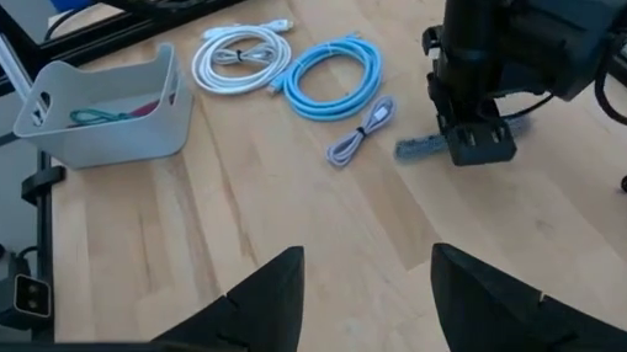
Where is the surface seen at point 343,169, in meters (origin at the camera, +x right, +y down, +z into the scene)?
(0.036, -0.008, 0.481)

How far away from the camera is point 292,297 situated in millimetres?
85

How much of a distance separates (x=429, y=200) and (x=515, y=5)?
0.213m

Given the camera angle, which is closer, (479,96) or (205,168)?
(479,96)

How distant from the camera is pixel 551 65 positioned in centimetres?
28.2

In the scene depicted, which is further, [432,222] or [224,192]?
[224,192]

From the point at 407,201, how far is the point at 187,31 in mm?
494

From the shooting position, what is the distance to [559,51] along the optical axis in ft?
0.897

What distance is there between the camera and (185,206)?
494 mm

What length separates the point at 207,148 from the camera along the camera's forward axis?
541 millimetres

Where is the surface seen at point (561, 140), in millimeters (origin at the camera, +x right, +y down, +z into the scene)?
(285, -40, 446)

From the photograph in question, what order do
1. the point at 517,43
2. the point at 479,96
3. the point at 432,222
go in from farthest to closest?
the point at 432,222 → the point at 479,96 → the point at 517,43

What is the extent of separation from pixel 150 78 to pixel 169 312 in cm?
34.6

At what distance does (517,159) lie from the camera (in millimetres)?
444

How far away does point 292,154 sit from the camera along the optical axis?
0.507 metres

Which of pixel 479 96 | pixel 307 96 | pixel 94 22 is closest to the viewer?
pixel 479 96

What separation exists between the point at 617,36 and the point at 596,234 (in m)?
0.200

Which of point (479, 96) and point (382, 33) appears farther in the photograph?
point (382, 33)

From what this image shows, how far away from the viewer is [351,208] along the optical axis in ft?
1.473

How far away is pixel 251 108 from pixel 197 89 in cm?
10.5

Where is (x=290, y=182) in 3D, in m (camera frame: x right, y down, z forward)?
(-0.028, 0.009, 0.484)

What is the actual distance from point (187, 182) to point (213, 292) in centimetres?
15.6

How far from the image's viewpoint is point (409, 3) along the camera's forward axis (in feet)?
2.072
